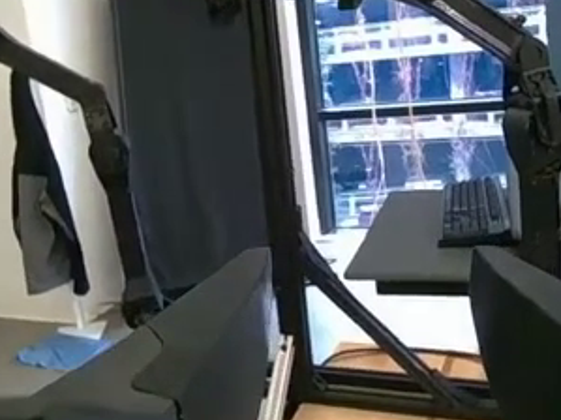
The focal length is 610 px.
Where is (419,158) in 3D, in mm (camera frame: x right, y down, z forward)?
(910, -338, 3883)

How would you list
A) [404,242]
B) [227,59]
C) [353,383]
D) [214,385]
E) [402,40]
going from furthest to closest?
[402,40] → [227,59] → [404,242] → [353,383] → [214,385]

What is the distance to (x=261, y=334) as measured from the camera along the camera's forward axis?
96mm

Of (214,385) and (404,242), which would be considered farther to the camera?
(404,242)

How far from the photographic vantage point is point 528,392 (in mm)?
82

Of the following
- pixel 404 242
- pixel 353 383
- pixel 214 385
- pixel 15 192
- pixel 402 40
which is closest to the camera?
pixel 214 385

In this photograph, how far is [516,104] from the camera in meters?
0.662

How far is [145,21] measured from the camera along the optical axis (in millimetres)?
3422

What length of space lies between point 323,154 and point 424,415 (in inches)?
132.80

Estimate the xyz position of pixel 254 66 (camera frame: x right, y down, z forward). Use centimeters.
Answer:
(-3.3, -18.8, 78.5)

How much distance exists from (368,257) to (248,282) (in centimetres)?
122.0

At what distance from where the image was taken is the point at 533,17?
3379mm

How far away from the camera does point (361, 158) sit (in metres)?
4.052

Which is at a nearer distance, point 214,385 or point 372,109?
point 214,385

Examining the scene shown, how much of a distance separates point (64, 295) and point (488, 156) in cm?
260.9

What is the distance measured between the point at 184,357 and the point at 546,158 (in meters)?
0.681

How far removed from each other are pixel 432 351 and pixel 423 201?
0.696 m

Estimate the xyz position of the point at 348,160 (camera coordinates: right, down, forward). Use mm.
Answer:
(467, -342, 4095)

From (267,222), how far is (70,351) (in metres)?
2.644

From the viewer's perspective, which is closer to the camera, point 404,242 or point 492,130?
point 404,242

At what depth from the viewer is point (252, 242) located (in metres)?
3.453

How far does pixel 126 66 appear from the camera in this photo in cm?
343.4

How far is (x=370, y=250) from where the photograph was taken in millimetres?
1326
